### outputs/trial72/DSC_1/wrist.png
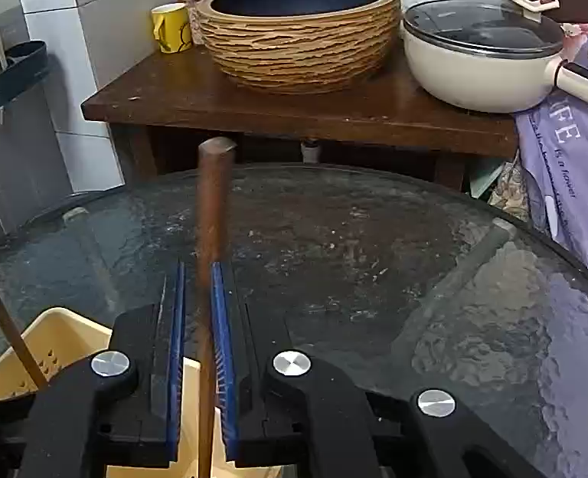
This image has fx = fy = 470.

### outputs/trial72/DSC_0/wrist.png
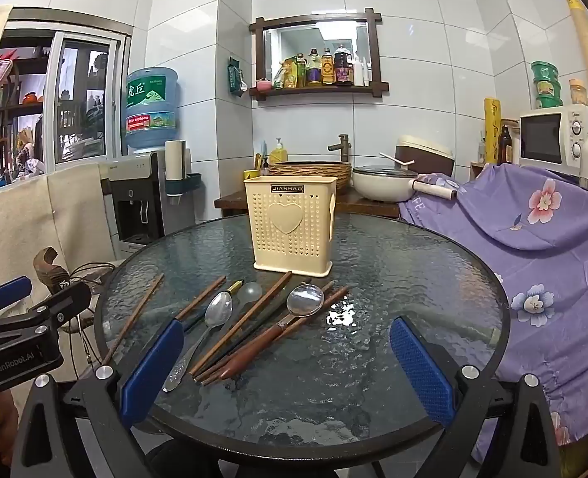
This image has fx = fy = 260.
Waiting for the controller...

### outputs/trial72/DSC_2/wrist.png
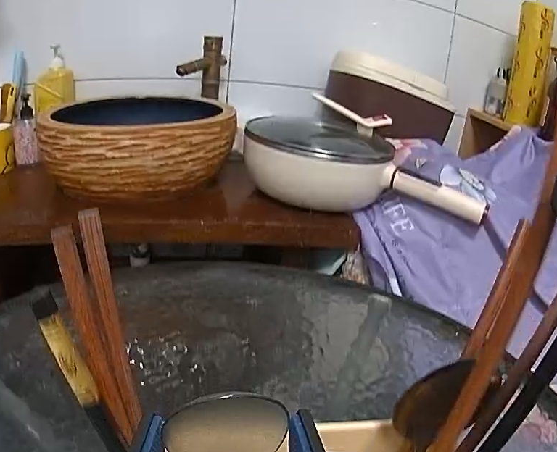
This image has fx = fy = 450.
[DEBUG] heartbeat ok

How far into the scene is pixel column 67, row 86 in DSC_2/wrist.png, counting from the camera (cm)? Depth: 94.4 cm.
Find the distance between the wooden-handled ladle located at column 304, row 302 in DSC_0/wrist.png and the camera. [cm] 31.0 cm from the camera.
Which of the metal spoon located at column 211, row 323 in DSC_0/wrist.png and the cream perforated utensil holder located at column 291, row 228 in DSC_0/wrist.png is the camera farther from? I think the cream perforated utensil holder.
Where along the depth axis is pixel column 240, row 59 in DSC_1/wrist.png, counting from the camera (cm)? I'd say 73.7 cm.
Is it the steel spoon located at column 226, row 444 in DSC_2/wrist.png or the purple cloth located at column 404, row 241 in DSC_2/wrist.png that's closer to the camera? It looks like the steel spoon is nearer.
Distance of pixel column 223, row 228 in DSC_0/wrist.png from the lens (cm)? The depth is 70.4 cm.
